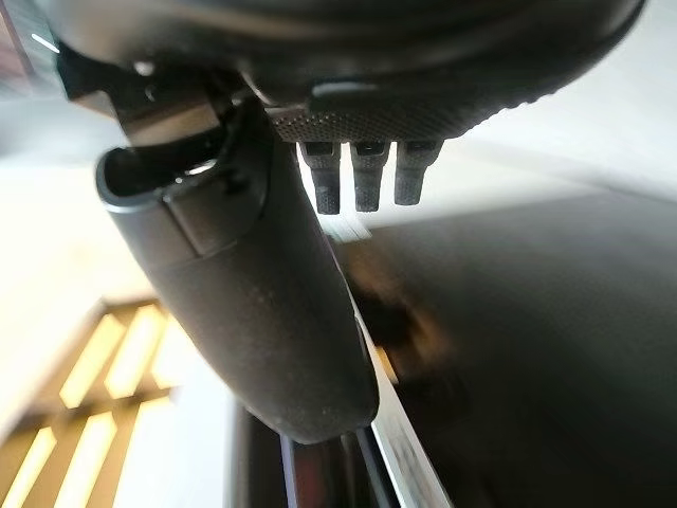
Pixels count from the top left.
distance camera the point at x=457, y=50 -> 4.8 centimetres
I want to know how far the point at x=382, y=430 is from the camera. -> 15.2 centimetres
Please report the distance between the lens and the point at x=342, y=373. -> 8.5 centimetres
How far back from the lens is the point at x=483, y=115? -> 6.5 centimetres
